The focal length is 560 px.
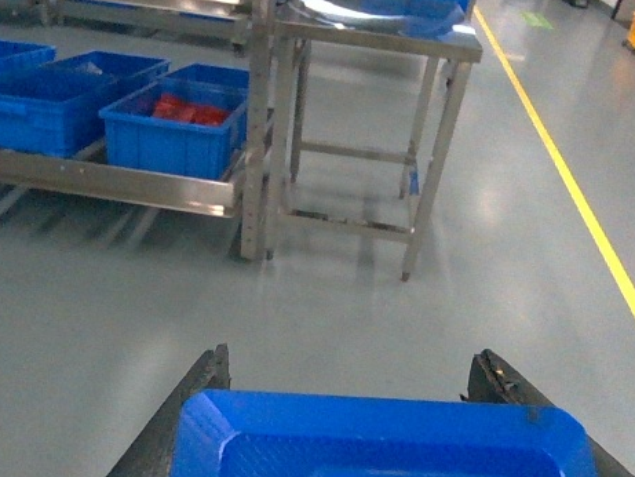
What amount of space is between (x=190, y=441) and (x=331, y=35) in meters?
1.50

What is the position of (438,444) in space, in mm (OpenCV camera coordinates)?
(14, 24, 64)

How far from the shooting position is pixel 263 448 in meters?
0.06

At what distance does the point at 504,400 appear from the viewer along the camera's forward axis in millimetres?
75

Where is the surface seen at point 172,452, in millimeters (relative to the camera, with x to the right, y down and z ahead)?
(-17, 26, 66)

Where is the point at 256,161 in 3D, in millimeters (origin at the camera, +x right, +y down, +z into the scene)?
(-181, -227, 1658)

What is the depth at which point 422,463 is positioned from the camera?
62mm

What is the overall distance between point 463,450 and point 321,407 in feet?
0.06

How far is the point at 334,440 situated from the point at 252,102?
1.55m

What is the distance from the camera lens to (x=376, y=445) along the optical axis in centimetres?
6.1

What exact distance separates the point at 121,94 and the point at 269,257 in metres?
0.76

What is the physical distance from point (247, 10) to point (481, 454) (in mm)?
1451

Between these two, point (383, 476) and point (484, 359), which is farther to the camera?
point (484, 359)

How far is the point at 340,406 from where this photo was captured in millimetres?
66

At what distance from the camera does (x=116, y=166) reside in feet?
5.23

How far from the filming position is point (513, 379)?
0.08 meters

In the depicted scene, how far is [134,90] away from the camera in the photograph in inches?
78.93

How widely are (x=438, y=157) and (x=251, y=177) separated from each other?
554 mm

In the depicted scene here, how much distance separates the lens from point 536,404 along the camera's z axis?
0.257 ft
